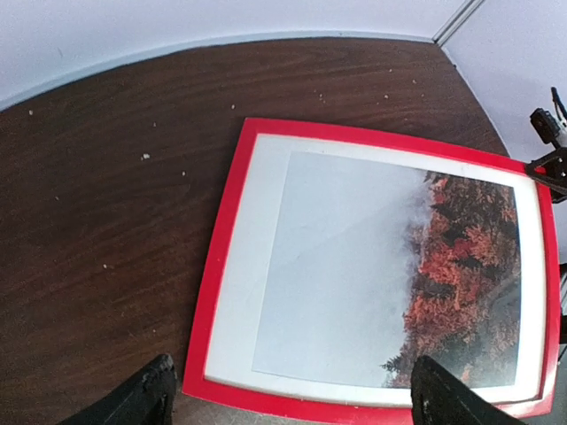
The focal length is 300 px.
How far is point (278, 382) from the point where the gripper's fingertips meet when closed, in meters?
0.207

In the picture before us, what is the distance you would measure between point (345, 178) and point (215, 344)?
235 mm

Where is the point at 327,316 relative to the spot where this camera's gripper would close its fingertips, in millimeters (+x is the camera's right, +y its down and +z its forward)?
(36, 44, 200)

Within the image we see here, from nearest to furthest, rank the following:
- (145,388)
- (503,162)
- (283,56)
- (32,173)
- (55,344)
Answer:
1. (145,388)
2. (55,344)
3. (32,173)
4. (503,162)
5. (283,56)

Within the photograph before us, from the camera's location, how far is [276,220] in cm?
32.7

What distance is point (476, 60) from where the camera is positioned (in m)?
0.616

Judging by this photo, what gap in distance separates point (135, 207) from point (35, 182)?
5.98 inches

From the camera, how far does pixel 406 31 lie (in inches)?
23.53

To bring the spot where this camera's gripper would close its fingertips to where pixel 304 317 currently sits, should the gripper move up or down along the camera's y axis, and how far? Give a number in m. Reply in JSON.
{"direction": "down", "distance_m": 0.044}

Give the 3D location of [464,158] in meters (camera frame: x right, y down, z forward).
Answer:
(0.230, -0.084, 0.344)

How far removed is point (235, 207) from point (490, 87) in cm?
73.6

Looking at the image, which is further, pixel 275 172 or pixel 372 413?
pixel 275 172

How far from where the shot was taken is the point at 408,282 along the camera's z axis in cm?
30.1

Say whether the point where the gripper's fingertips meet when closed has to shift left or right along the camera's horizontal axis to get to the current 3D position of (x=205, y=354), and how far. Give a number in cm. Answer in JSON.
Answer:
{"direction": "left", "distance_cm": 8.9}

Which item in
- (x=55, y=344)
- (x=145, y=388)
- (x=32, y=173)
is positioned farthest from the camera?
(x=32, y=173)

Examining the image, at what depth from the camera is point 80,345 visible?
253 millimetres

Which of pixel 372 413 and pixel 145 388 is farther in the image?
pixel 372 413

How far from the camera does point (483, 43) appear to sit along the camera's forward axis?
576 mm

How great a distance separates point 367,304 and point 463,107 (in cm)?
54.8

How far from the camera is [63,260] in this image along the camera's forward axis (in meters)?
0.273

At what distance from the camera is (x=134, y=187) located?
0.322 meters

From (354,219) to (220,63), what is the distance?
315 mm

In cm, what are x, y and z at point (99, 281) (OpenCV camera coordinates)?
(-21.3, 6.6, 28.1)

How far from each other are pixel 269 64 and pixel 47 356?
514 millimetres

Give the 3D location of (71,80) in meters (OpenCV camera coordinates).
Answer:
(-0.333, -0.214, 0.333)

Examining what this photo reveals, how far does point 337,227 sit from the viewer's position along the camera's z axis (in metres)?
0.326

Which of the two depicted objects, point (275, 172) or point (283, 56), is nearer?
point (275, 172)
